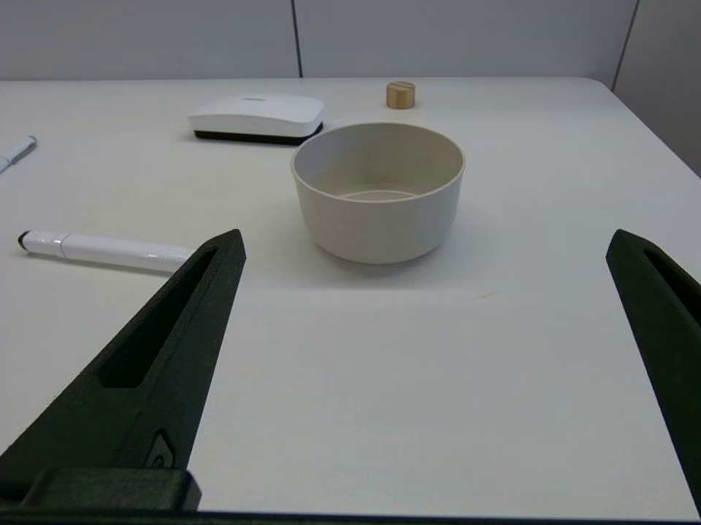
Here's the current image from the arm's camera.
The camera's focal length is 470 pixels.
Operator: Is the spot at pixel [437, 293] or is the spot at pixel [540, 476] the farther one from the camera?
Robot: The spot at pixel [437, 293].
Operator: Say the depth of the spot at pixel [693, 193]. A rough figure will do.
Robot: 13 in.
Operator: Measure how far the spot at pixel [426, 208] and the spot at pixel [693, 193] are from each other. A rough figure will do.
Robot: 9 in.
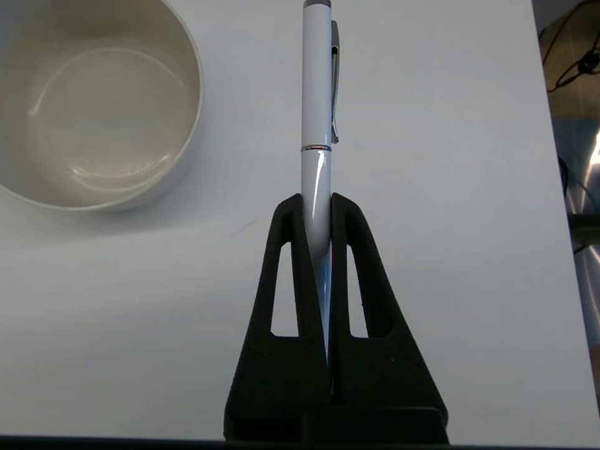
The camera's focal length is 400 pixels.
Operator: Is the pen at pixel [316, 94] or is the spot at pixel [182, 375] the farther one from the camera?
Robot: The spot at pixel [182, 375].
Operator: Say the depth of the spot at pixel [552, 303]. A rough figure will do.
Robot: 11 in.
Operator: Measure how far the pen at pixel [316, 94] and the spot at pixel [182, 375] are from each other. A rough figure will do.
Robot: 7 in.
